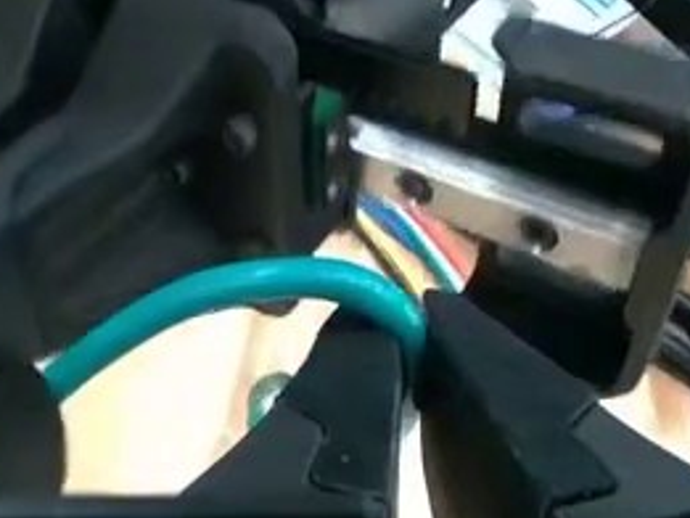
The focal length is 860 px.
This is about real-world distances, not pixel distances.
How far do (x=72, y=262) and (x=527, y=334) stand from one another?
75mm

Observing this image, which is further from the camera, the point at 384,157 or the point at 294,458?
the point at 384,157

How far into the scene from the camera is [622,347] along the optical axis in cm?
13.4

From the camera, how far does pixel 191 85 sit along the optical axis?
0.119 m

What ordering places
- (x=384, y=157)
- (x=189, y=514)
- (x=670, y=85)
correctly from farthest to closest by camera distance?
(x=384, y=157), (x=670, y=85), (x=189, y=514)

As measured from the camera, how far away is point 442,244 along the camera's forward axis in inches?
19.69

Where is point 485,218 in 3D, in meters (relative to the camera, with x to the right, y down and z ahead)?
(0.021, -0.006, 0.131)

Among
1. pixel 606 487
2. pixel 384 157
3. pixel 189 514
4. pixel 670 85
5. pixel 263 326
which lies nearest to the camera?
pixel 189 514

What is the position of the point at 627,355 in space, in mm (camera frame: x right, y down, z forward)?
(43, 14, 133)

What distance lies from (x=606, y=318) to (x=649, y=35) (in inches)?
29.38

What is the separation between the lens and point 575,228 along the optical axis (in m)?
0.124

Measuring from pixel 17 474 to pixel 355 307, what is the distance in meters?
0.042

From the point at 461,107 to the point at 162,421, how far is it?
0.240m

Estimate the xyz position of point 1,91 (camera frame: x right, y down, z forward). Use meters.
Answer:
(-0.053, -0.026, 0.129)

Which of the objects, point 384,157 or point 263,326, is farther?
point 263,326

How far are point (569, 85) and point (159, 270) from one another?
0.071 m

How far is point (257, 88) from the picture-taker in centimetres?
12.0

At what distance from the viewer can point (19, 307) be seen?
11.8 centimetres

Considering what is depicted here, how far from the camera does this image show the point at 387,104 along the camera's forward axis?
135 millimetres

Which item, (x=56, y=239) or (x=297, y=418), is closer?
(x=297, y=418)

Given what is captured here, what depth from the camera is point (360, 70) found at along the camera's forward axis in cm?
13.3

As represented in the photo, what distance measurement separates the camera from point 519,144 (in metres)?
0.127

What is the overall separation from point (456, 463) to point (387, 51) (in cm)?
7.2
